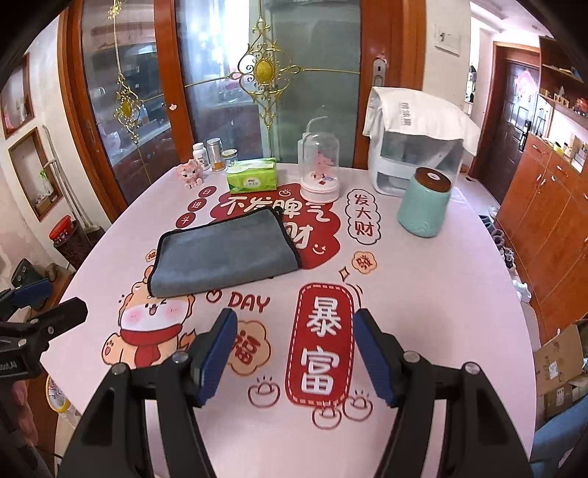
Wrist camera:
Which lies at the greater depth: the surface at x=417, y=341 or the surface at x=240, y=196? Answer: surface at x=240, y=196
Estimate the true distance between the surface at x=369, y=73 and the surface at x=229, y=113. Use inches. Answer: 19.2
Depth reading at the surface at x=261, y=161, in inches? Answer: 23.8
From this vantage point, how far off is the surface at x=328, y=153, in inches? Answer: 19.1
